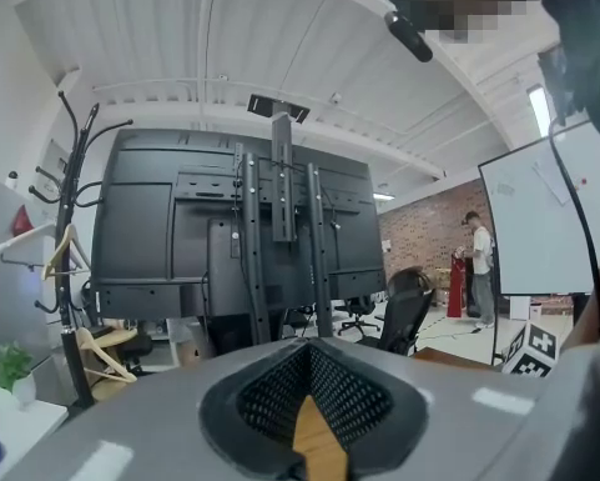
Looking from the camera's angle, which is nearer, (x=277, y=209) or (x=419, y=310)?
(x=277, y=209)

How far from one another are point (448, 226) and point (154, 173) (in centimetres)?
446.0

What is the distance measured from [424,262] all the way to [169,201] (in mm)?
4487

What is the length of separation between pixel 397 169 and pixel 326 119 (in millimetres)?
1878

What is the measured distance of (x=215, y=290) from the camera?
21.00 inches

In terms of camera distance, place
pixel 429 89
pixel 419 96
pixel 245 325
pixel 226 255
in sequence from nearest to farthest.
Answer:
pixel 226 255, pixel 245 325, pixel 429 89, pixel 419 96

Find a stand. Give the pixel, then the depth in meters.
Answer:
[280, 234], 0.588 meters

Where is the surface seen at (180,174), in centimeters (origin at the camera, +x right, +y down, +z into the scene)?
(-36.0, -20.0, 50.7)

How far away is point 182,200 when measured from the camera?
50.7 cm

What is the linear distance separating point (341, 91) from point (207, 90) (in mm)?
1433

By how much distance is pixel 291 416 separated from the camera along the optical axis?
8.3cm

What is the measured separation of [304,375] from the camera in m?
0.10

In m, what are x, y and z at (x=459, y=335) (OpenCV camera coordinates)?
(2.262, 1.347, 1.962)

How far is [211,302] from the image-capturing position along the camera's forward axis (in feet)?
1.72

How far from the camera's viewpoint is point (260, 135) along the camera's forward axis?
2.36 meters

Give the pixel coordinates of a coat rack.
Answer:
(72, 221)

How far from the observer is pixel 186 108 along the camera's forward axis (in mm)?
1649

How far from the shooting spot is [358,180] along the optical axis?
2.954ft
